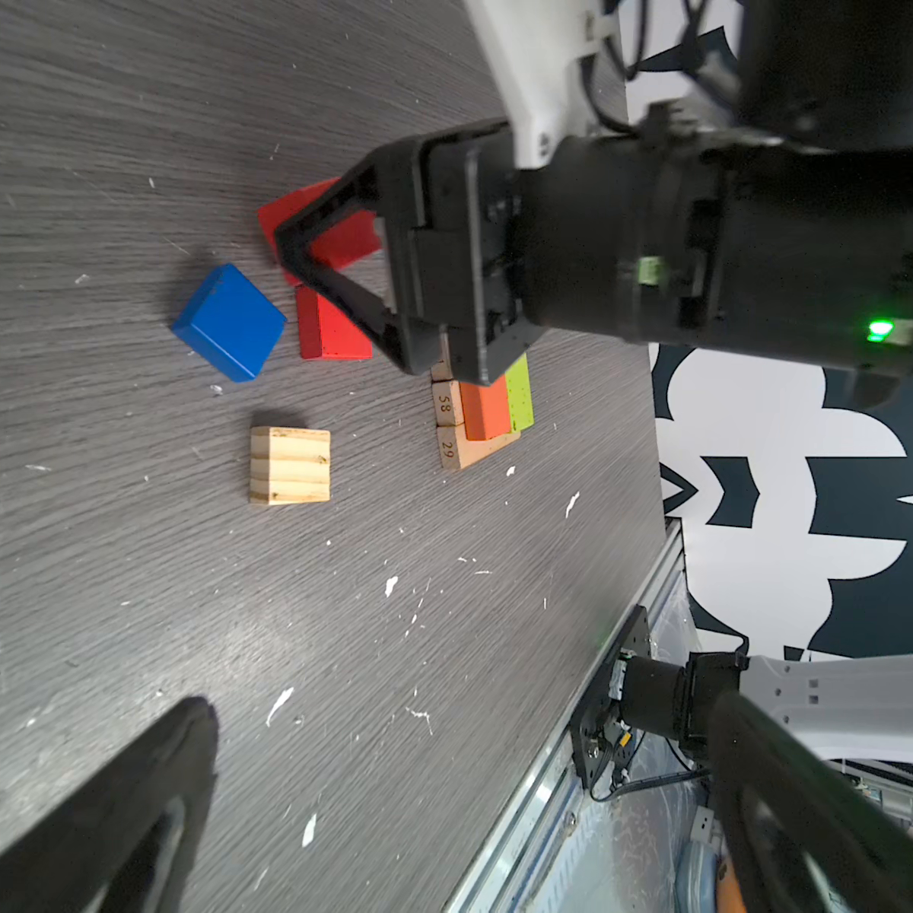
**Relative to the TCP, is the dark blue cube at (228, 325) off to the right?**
nope

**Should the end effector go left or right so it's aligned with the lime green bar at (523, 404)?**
right

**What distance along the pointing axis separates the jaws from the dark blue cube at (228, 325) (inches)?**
approx. 4.8 in

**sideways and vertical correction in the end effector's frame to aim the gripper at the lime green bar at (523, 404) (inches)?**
right: 1.9 in; down: 1.7 in

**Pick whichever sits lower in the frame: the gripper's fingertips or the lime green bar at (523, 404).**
the gripper's fingertips

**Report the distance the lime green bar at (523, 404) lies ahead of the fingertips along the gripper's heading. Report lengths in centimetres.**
approx. 24.3 cm

